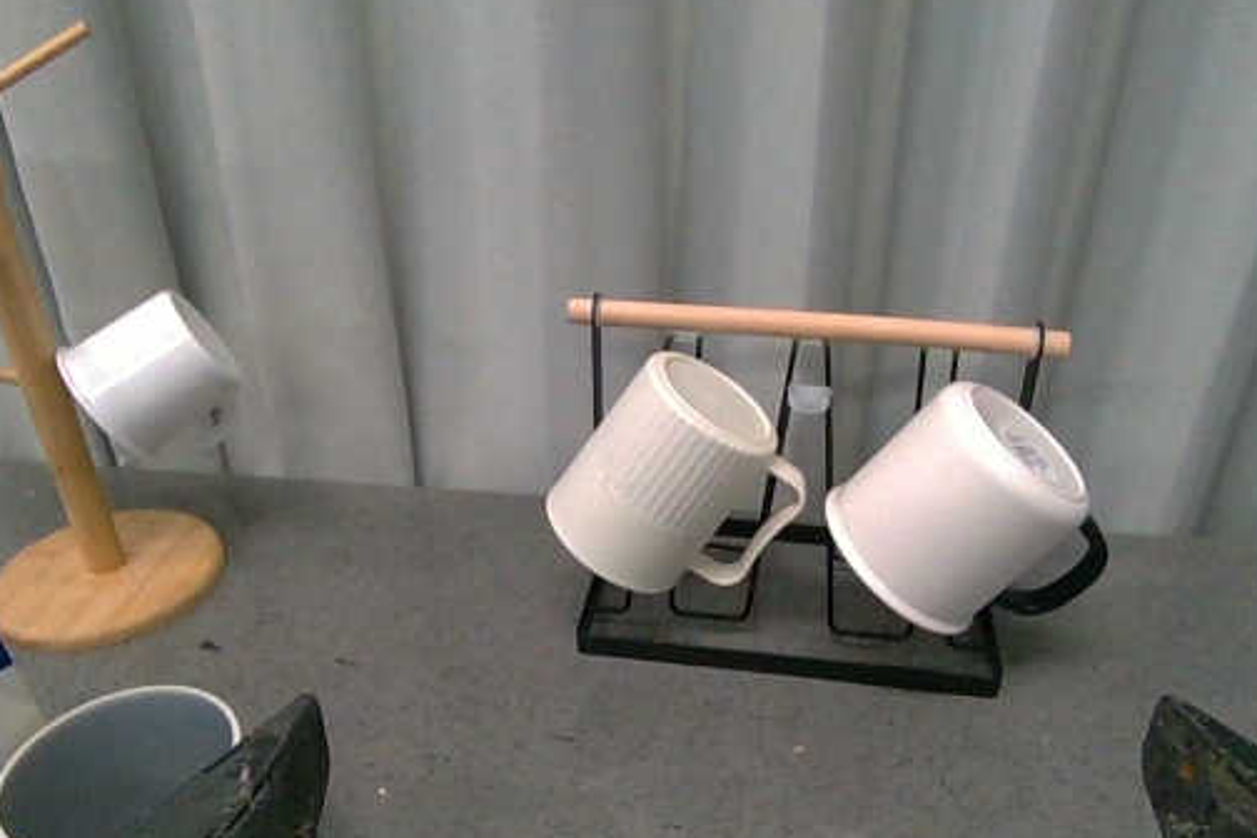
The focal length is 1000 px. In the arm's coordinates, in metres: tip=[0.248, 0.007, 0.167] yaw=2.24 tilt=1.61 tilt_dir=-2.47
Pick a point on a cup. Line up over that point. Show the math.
Cup: at (968, 497)
Going straight down, the gripper lands: below the picture
Error right in the picture ≈ 0.132 m
Error up in the picture ≈ 0.304 m
Picture right, in the arm's axes = (cos(yaw), sin(yaw)) = (cos(2.24), sin(2.24)) = (-0.620, 0.784)
Picture up, in the arm's axes = (-sin(yaw), cos(yaw)) = (-0.784, -0.620)
Move = error right × picture right + error up × picture up = 0.132 × (-0.620, 0.784) + 0.304 × (-0.784, -0.620) = (-0.320, -0.085) m
Goal = tip + move = (0.248, 0.007) + (-0.320, -0.085) = (-0.072, -0.078) m
Length of the move = √((-0.320)² + (-0.085)²) = 0.331 m
Lined up already (within 0.02 m)? 0.331 ≥ 0.02, so no
